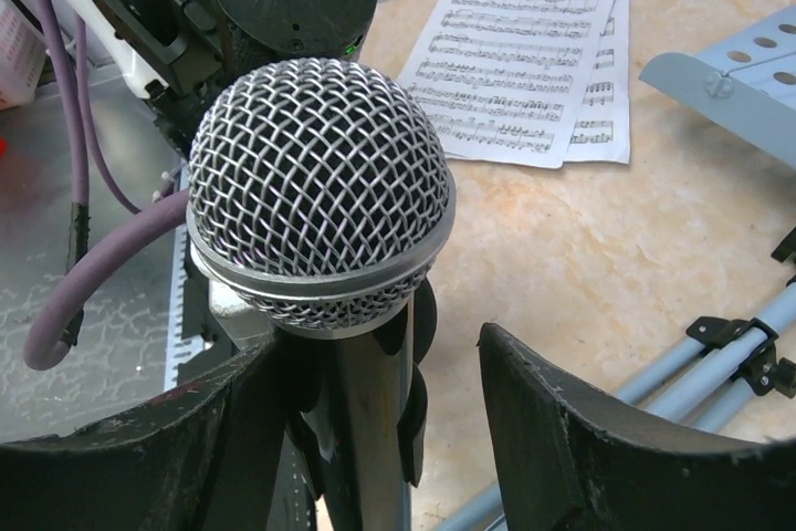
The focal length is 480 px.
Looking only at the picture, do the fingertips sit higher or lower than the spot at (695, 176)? Lower
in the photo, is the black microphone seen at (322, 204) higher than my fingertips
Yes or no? Yes
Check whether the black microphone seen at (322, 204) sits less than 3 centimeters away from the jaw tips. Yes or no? No
